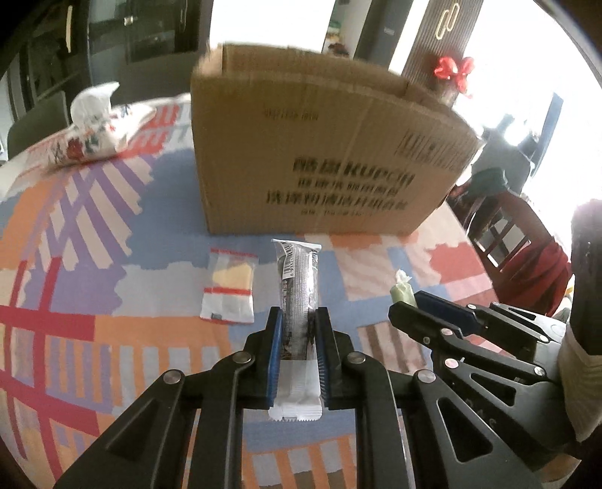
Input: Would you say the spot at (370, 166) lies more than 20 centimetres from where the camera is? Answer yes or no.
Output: No
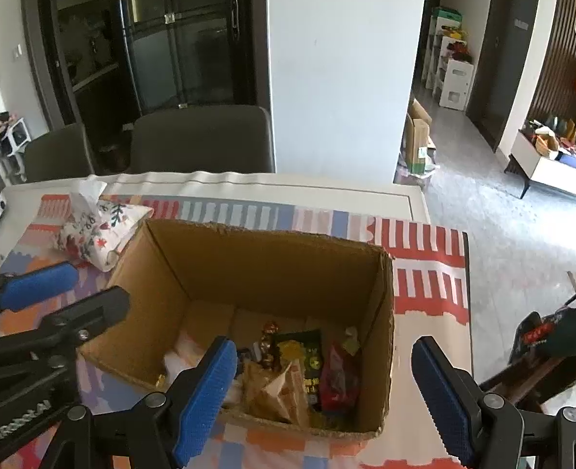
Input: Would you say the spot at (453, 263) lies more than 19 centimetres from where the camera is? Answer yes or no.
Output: Yes
